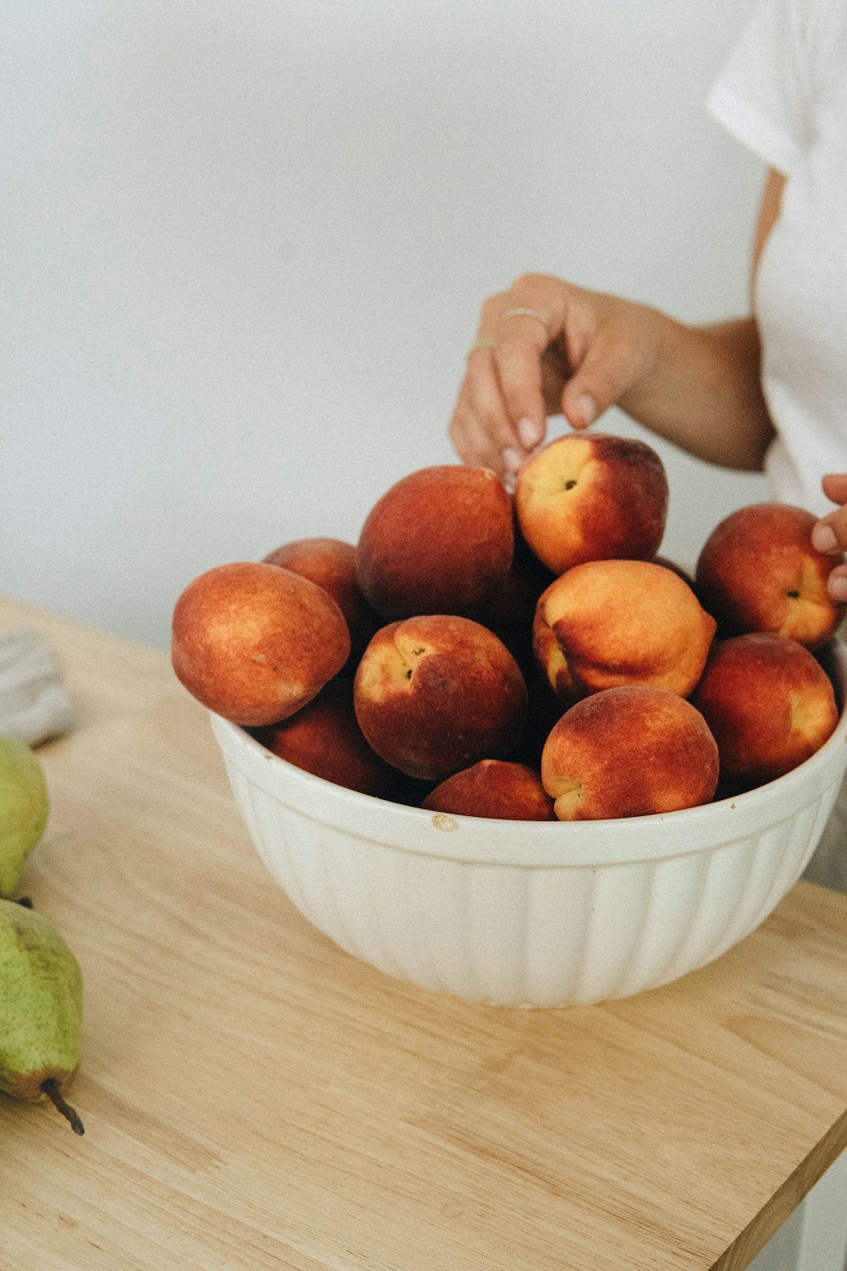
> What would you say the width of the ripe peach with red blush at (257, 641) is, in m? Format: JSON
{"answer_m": 0.073}
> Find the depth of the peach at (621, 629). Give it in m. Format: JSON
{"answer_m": 0.718}
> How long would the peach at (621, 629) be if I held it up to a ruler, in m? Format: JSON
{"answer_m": 0.073}
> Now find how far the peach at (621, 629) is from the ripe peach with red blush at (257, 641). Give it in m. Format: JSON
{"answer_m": 0.148}
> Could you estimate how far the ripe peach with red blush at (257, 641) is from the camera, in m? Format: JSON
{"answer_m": 0.720}
